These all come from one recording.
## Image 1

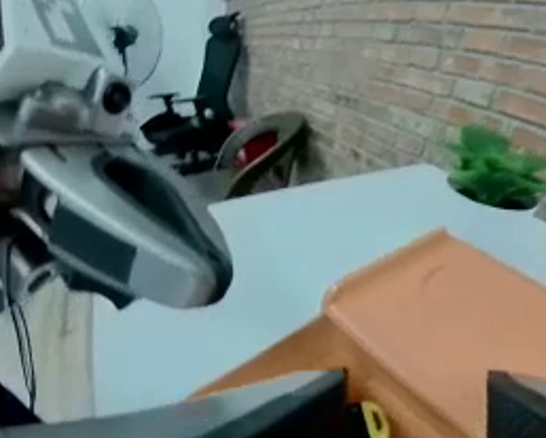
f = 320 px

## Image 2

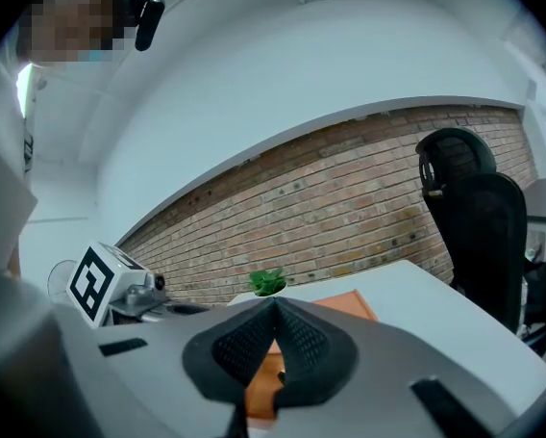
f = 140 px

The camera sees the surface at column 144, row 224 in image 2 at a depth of 1.21 m.
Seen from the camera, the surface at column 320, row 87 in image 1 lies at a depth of 1.28 m.
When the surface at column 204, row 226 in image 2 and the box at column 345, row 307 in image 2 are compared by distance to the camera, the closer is the box at column 345, row 307 in image 2.
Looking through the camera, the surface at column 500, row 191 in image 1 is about 0.26 m away.
